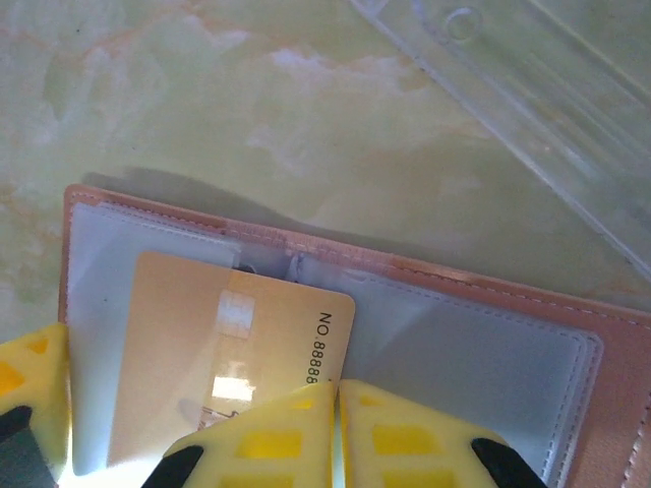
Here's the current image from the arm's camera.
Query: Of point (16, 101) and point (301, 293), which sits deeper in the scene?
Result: point (16, 101)
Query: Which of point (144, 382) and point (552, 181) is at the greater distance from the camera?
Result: point (144, 382)
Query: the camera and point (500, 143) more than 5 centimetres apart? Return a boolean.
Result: true
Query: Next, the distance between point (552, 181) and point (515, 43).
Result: 3.1 centimetres
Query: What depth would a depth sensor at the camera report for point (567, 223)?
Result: 8.4 centimetres
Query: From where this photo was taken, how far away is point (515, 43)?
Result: 8.5 centimetres
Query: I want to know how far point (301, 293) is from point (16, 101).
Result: 12.3 centimetres
